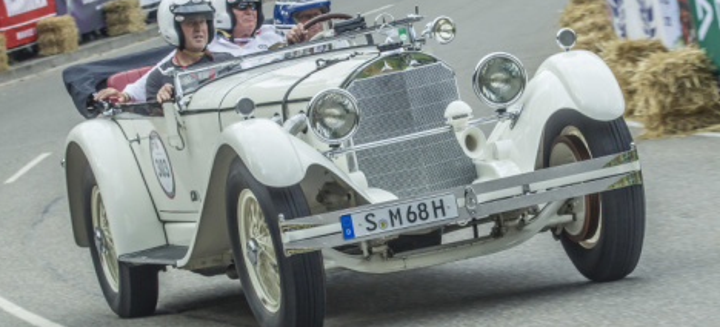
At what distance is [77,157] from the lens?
950 centimetres

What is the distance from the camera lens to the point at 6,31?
80.7ft

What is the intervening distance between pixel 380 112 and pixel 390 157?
0.73 feet

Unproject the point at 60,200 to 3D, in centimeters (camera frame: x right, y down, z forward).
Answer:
(-271, 33, 1389)

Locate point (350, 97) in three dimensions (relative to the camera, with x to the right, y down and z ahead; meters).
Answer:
(-0.05, -0.30, 6.98)

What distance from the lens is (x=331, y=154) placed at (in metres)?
7.15

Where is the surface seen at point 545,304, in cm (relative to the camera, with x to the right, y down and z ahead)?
(86, 66, 711)

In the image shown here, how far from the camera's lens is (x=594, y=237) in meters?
7.43

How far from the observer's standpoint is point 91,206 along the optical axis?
9308mm

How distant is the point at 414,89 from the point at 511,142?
0.54 meters

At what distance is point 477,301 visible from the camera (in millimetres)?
7566

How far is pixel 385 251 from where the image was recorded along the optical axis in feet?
23.5

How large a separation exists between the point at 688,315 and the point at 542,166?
1464mm

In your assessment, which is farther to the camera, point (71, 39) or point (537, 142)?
point (71, 39)

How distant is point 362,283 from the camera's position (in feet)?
29.3

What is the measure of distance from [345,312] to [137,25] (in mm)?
19251

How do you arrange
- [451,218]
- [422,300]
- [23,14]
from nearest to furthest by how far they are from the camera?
[451,218]
[422,300]
[23,14]

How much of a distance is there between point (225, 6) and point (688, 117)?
4.62 m

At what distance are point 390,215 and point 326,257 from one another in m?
0.46

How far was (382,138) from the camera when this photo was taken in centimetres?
738

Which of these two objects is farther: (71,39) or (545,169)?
(71,39)

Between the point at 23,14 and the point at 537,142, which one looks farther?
the point at 23,14

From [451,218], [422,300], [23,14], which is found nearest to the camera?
[451,218]
